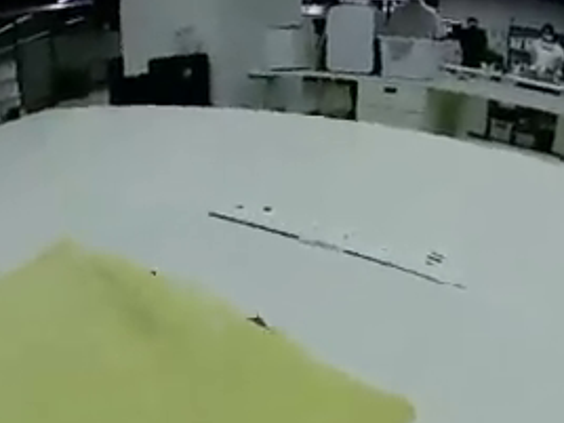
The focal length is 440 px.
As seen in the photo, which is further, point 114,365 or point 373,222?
point 373,222

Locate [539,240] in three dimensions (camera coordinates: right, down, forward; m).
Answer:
(0.293, 0.024, 0.445)

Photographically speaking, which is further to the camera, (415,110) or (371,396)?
(415,110)

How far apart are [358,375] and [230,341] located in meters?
0.087

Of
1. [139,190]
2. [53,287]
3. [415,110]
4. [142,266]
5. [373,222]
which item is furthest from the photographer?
[415,110]

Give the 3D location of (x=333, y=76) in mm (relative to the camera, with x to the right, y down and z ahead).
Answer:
(284, -761, 2402)

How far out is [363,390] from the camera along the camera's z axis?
24.1cm

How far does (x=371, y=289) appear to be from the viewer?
13.97 inches

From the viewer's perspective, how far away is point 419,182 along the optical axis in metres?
0.624

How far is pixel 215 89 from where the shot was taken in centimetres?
275.3

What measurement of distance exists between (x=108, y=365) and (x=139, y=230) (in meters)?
0.232

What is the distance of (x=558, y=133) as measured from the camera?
3.785 metres

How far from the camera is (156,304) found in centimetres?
32.9

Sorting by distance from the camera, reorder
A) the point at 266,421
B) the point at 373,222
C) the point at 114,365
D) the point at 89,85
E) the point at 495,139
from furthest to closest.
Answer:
the point at 89,85 > the point at 495,139 > the point at 373,222 > the point at 114,365 > the point at 266,421

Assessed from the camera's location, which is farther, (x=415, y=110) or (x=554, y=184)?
(x=415, y=110)

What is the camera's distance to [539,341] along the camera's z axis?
0.922ft

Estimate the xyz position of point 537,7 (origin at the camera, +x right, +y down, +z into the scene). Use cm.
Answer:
(329.5, -283.9, 472.2)

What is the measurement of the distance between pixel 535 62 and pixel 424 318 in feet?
19.115

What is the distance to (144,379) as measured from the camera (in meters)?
0.246

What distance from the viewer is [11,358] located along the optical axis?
0.863 ft

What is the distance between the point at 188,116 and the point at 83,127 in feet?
1.069

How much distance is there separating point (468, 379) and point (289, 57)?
251.8 cm

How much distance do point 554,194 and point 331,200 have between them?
372 millimetres
